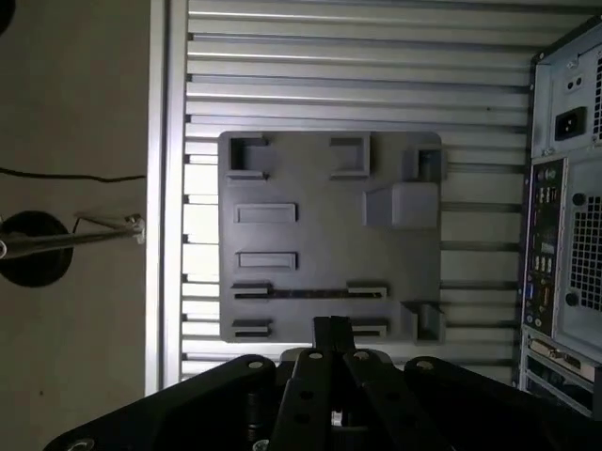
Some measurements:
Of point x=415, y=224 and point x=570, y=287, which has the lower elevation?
point x=570, y=287

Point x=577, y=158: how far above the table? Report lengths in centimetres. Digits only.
6.2

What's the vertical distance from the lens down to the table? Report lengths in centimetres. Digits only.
36.4

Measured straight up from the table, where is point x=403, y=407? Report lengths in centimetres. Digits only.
28.2

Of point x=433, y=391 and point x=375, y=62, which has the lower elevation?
point x=375, y=62

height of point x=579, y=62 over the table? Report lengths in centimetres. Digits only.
4.2

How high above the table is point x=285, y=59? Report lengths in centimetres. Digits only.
0.0

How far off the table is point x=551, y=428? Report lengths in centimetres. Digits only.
28.7

